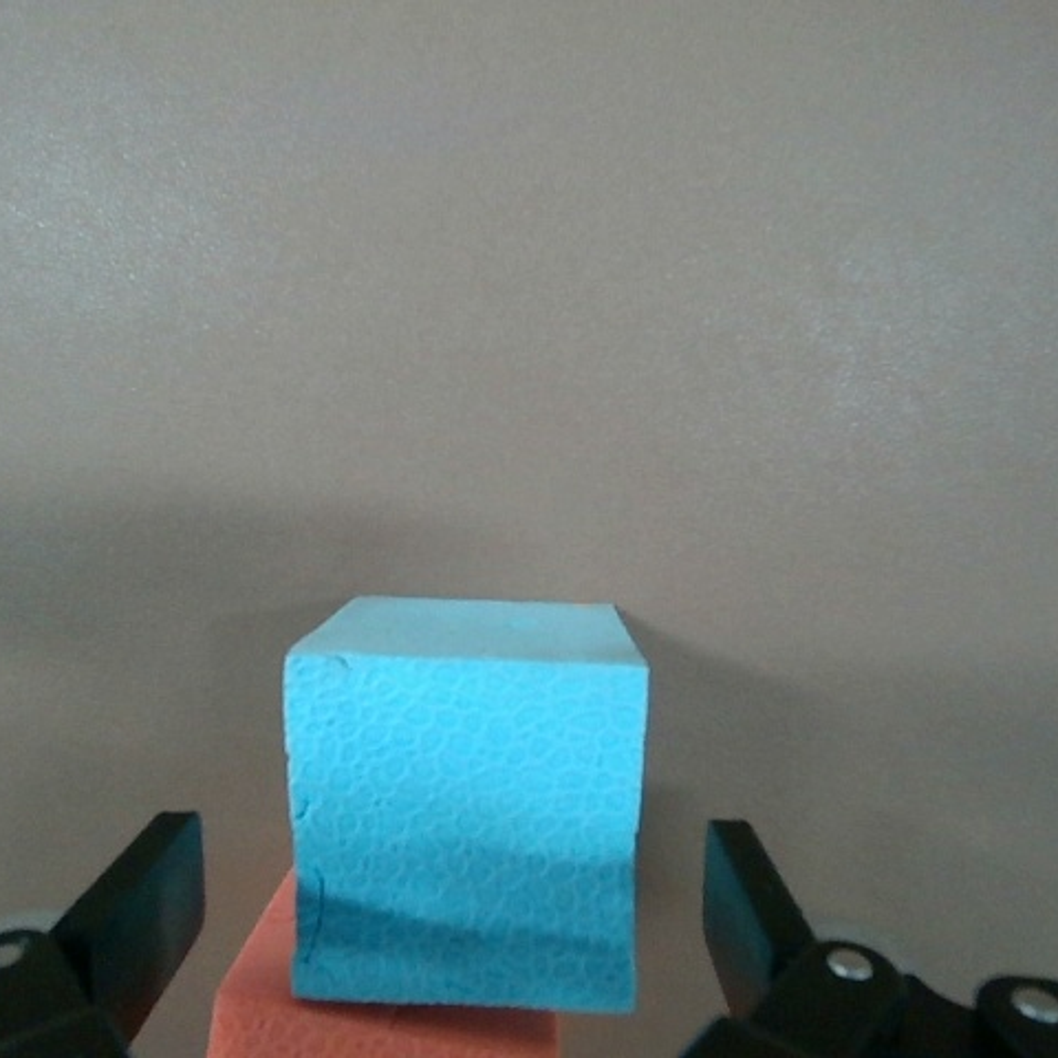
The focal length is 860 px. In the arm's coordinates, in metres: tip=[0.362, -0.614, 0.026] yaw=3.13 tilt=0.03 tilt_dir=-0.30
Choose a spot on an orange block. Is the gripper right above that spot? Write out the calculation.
Orange block: pixel (375, 1019)
Going straight down, the gripper lands at: (455, 861)
Offset right in the image ≈ -0.010 m
Offset up in the image ≈ -0.009 m
Image right, in the arm's axes = (cos(yaw), sin(yaw)) = (cos(3.13), sin(3.13)) = (-1.000, 0.012)
Image up, in the arm's axes = (-sin(yaw), cos(yaw)) = (-0.012, -1.000)
Move = offset right * image right + offset up * image up = -0.010 * (-1.000, 0.012) + (-0.009) * (-0.012, -1.000) = (0.010, 0.009) m
Target = tip + move = (0.362, -0.614) + (0.010, 0.009) = (0.372, -0.605) m
Distance to move = sqrt(0.010^2 + 0.009^2) = 0.013 m
Lined up (within 0.02 m)? 0.013 < 0.02, so yes
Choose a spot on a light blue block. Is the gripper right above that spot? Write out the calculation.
Light blue block: pixel (463, 801)
Going straight down, the gripper lands at: (455, 861)
Offset right in the image ≈ 0.006 m
Offset up in the image ≈ 0.026 m
Image right, in the arm's axes = (cos(yaw), sin(yaw)) = (cos(3.13), sin(3.13)) = (-1.000, 0.012)
Image up, in the arm's axes = (-sin(yaw), cos(yaw)) = (-0.012, -1.000)
Move = offset right * image right + offset up * image up = 0.006 * (-1.000, 0.012) + 0.026 * (-0.012, -1.000) = (-0.006, -0.026) m
Target = tip + move = (0.362, -0.614) + (-0.006, -0.026) = (0.356, -0.640) m
Distance to move = sqrt((-0.006)^2 + (-0.026)^2) = 0.027 m
Lined up (within 0.02 m)? 0.027 >= 0.02, so no
